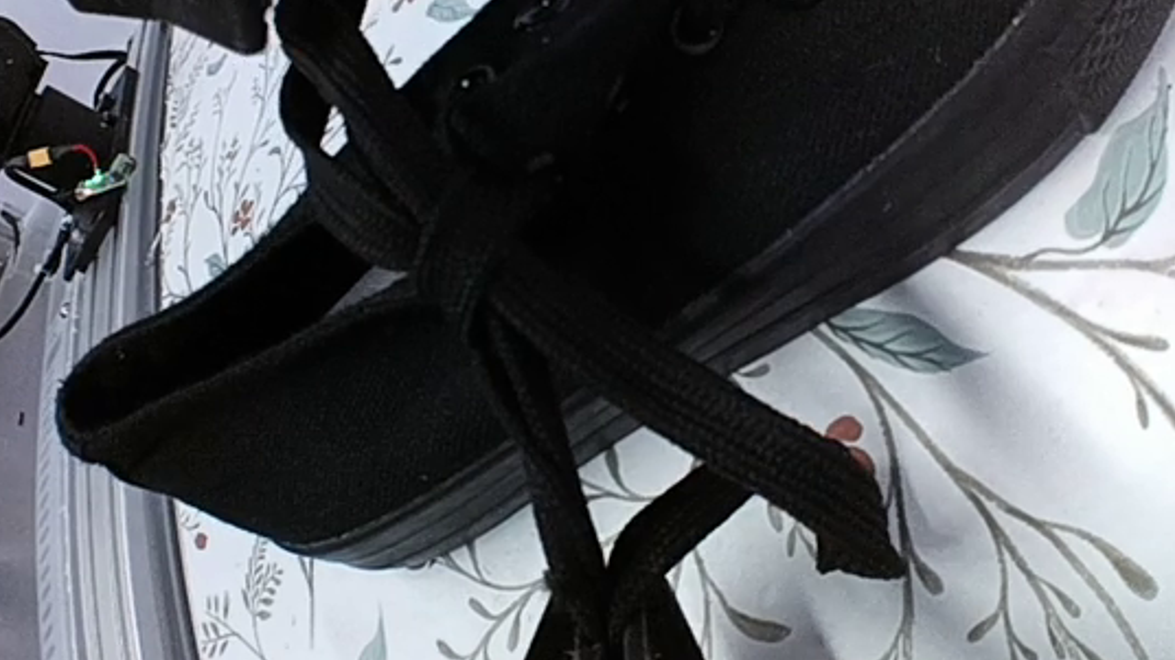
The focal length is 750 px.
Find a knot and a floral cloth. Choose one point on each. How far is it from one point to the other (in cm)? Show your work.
Knot: pixel (465, 235), depth ≈ 7.9 cm
Floral cloth: pixel (1070, 408), depth ≈ 8.8 cm
Gap in the image plane ≈ 8.3 cm
Depth gap = 8.8 − 7.9 = 0.9 cm
Distance = √(gap in the image plane² + depth gap²) = √(8.3² + 0.9²) = 8.3 cm
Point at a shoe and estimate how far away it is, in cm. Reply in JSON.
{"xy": [847, 16], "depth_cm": 9.3}
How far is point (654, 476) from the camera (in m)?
0.12
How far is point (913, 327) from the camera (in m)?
0.11
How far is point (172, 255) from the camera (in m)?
0.30
